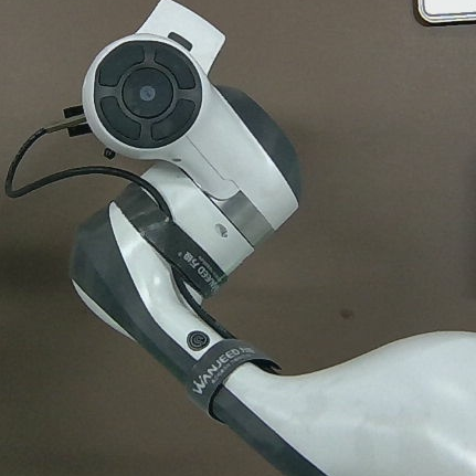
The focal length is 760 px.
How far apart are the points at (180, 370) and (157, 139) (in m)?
0.14
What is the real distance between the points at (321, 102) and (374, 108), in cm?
6.0
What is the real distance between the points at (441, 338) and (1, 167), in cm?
57.3
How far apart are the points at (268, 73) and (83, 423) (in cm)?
43.8
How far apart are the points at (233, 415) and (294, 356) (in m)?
0.41
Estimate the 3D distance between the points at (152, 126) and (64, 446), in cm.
50.0
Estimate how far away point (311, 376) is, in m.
0.43
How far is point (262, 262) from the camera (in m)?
0.84
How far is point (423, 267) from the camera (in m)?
0.84
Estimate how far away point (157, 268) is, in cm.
50.0
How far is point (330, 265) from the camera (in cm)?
84.3
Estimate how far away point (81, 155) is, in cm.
84.9
